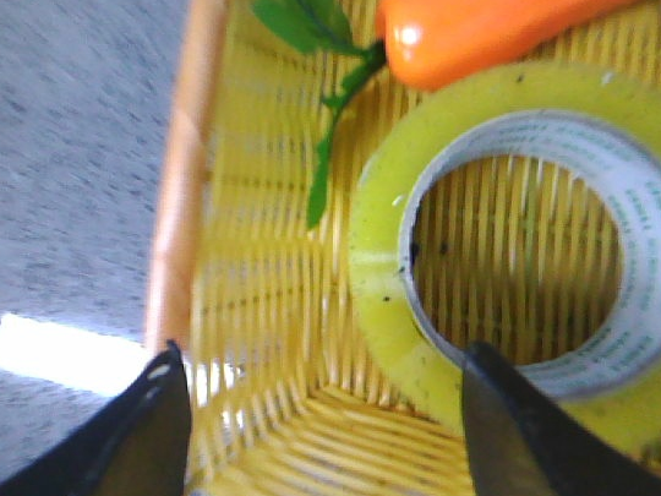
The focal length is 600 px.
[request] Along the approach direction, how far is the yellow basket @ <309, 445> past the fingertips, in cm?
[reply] 5.9 cm
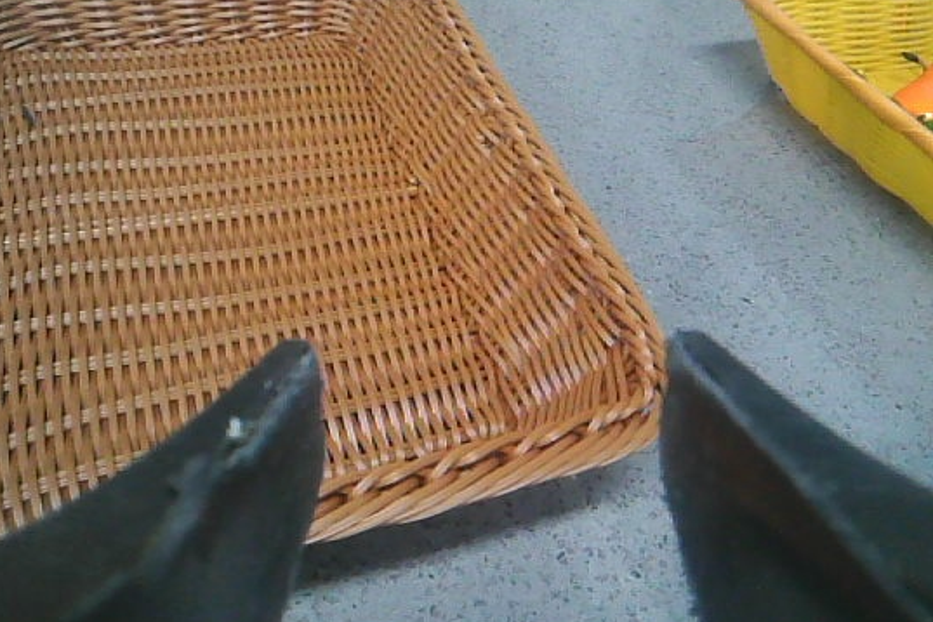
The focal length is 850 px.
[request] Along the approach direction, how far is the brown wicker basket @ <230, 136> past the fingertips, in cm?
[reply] 28.0 cm
